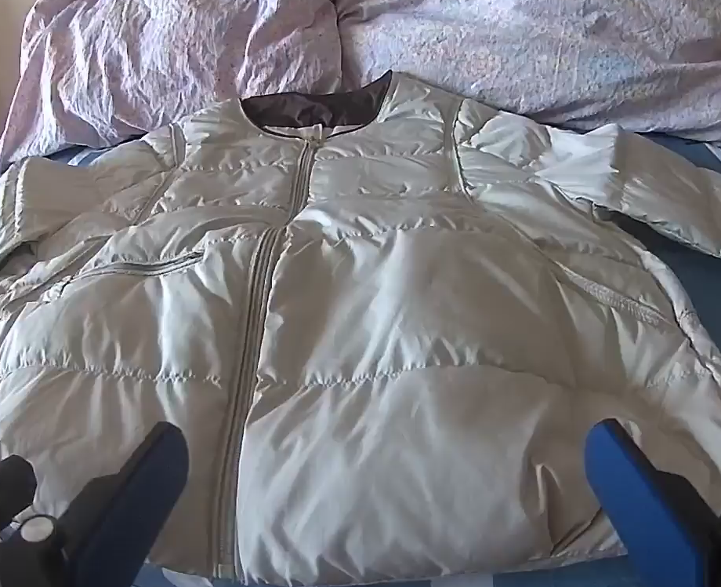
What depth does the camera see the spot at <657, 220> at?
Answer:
12.4 inches.
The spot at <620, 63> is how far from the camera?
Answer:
18.2 inches.
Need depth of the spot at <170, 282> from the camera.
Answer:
11.2 inches.
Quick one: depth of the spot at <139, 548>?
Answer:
3.1 inches.
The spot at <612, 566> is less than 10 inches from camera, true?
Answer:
Yep.
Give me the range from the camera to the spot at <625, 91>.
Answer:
18.9 inches.
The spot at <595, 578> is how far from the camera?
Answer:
6.8 inches.
